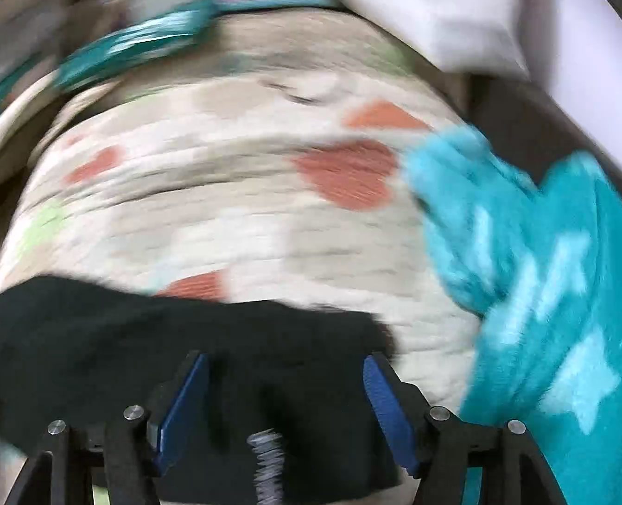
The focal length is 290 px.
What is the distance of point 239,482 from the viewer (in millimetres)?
125

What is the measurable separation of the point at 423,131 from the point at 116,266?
0.33 metres

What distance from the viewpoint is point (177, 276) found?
0.22m

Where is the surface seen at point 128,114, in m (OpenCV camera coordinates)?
(-0.268, -0.220, 0.331)

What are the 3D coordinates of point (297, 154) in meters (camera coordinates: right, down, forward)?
(-0.011, -0.093, 0.257)

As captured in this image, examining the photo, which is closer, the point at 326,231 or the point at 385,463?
the point at 385,463

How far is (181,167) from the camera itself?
0.824 feet

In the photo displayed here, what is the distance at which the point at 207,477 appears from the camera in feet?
0.41

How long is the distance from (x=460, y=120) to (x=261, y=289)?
0.34 m

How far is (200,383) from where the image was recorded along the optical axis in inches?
3.65

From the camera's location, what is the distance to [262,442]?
138 millimetres

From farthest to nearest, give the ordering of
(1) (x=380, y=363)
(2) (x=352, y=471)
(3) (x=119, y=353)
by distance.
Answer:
(3) (x=119, y=353)
(2) (x=352, y=471)
(1) (x=380, y=363)

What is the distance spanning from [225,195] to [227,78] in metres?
0.24

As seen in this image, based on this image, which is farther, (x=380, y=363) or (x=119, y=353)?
(x=119, y=353)

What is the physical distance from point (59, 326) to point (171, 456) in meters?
0.21

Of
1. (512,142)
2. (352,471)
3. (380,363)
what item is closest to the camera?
(380,363)

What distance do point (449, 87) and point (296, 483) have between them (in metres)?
0.51

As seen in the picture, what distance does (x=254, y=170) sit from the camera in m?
0.26

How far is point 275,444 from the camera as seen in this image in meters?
0.14

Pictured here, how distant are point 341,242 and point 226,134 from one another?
0.18 metres

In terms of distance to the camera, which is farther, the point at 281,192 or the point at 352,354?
the point at 281,192

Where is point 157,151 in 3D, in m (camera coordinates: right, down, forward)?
(-0.174, -0.122, 0.282)

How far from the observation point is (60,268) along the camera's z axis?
8.35 inches
